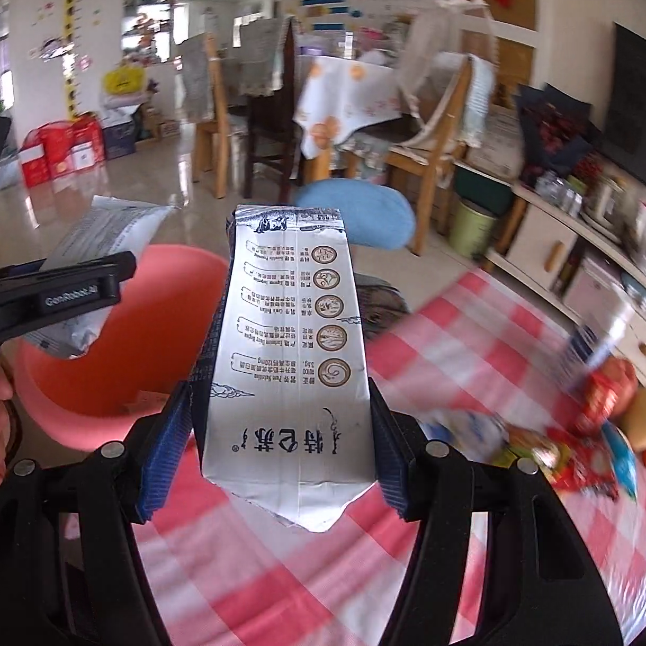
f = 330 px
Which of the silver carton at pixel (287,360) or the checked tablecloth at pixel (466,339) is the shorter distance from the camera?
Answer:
silver carton
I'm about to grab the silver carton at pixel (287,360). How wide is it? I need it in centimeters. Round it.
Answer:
6
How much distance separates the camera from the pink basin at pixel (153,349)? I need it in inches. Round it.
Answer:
15
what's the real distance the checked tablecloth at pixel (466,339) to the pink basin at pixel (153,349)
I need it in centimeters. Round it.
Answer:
37
